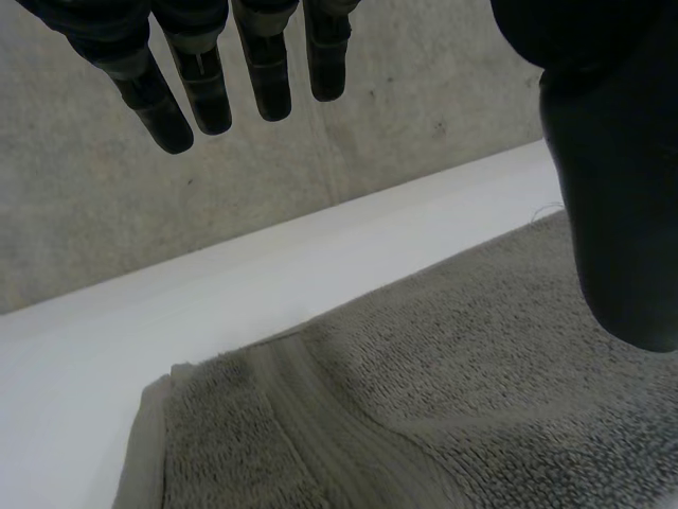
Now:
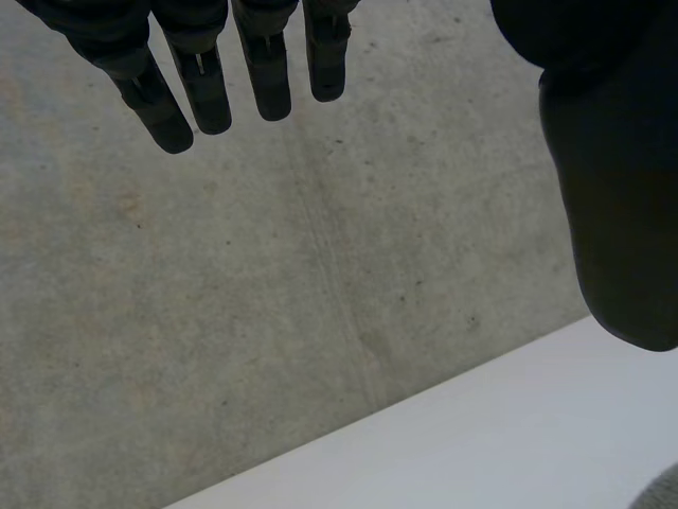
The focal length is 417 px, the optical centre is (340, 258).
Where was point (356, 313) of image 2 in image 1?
[324, 104]
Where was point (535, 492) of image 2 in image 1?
[471, 237]
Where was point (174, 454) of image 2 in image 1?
[142, 224]
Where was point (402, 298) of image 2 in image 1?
[371, 93]
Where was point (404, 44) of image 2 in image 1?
out of view
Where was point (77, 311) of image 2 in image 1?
[21, 65]
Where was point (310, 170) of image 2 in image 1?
out of view
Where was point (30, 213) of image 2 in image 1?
out of view
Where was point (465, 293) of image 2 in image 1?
[436, 97]
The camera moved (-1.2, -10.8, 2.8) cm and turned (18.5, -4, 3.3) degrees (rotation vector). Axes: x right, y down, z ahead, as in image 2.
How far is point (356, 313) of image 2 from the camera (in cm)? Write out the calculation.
Same point in image 1: (324, 104)
Lens distortion: small
With the camera's turn undone = (324, 104) rotated by (-18.5, 4, -3.3) degrees = (349, 245)
Parallax in y = 245 − 313 = -68 px
Pixels from centre = 245 − 258 = -13 px
Depth = (focal length × move down − pixels from centre × move ahead) / parallax = (417 × (-10.8) − (-13) × 2.8) / (-68) = (-4503.6 − (-36.4)) / (-68) = -4467.2 / (-68) = 65.7 cm
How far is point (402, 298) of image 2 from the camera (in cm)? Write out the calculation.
Same point in image 1: (371, 93)
Lens distortion: small
With the camera's turn undone = (371, 93) rotated by (-18.5, 4, -3.3) degrees = (392, 233)
Parallax in y = 233 − 298 = -65 px
Pixels from centre = 233 − 258 = -25 px
Depth = (focal length × move down − pixels from centre × move ahead) / parallax = (417 × (-10.8) − (-25) × 2.8) / (-65) = (-4503.6 − (-70)) / (-65) = -4433.6 / (-65) = 68.2 cm
